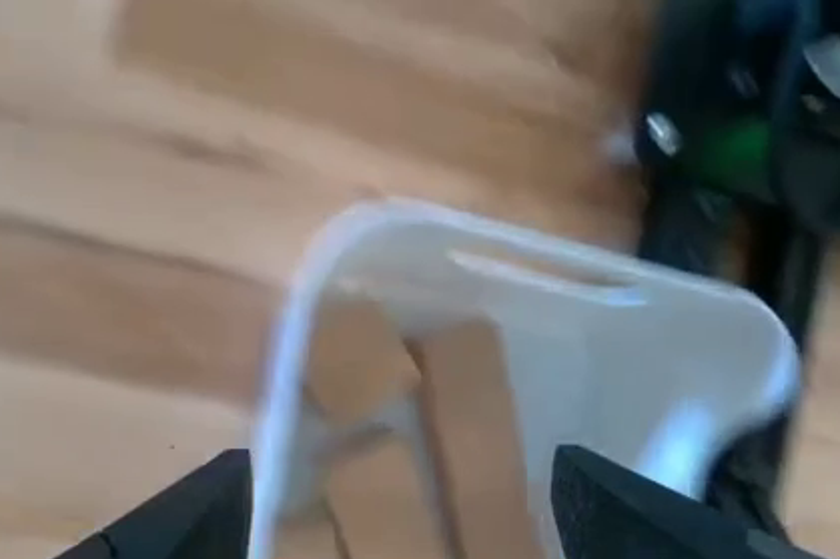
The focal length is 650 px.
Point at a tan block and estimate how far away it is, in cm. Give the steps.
Location: (389, 533)
Endpoints: (346, 547), (432, 514)
Size in the image = √((432 − 346)² + (547 − 514)²) = 92 px
Actual size ≈ 3.4 cm
Depth = focal length × actual size / size in the image = 650 × 3.4 / 92 = 24.0 cm
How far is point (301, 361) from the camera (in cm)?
22.2
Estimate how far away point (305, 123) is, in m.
0.225
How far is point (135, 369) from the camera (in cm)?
21.5
